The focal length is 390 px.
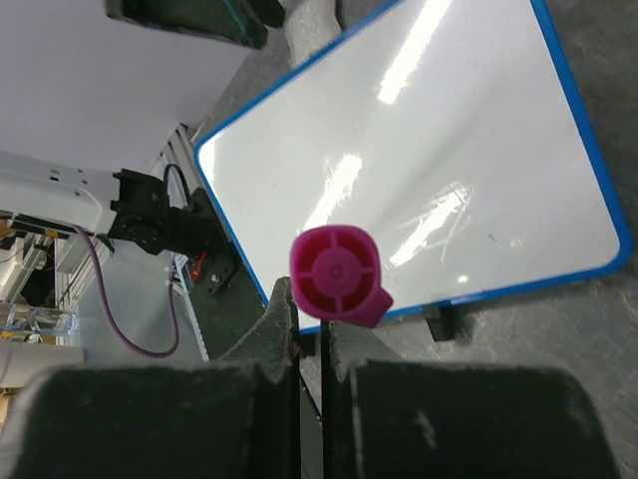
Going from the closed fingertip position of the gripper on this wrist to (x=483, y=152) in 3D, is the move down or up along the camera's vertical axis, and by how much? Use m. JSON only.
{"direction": "up", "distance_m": 0.075}

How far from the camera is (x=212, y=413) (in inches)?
1.45

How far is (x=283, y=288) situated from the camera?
12.9cm

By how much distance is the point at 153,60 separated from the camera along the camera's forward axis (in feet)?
2.219

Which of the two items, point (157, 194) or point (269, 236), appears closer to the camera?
point (269, 236)

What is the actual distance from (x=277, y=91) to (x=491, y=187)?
0.574 ft

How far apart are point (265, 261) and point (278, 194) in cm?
7.2

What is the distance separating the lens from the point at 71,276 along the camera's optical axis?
3.157 feet

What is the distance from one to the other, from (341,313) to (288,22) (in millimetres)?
601

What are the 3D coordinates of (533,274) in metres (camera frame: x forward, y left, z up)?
(0.259, -0.145, -0.023)

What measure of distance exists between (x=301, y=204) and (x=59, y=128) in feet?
1.928

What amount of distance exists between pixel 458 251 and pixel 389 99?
118 mm

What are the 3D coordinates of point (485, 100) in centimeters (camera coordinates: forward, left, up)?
(23.8, -10.4, 8.6)

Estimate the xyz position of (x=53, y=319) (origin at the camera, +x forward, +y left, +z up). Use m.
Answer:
(0.838, 0.574, -0.173)

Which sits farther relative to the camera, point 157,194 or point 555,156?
point 157,194

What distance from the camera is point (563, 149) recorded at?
0.227 metres

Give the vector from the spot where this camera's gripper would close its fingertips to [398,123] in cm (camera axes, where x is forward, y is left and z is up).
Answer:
(12.0, -5.8, 9.9)

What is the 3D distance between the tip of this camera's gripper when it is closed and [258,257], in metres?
0.235

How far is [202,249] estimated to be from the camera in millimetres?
552

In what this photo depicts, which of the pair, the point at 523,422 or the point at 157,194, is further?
the point at 157,194

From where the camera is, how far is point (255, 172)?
345 millimetres

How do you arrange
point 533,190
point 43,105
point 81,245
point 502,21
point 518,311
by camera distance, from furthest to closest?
point 81,245 > point 43,105 > point 518,311 > point 533,190 > point 502,21

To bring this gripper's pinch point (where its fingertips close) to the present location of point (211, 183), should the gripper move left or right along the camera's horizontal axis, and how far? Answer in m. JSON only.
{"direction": "left", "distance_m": 0.099}

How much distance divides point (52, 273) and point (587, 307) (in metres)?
1.538

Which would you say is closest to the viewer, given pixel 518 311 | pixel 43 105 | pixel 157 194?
pixel 518 311

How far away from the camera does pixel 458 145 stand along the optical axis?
25.5cm

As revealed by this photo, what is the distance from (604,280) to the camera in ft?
0.839
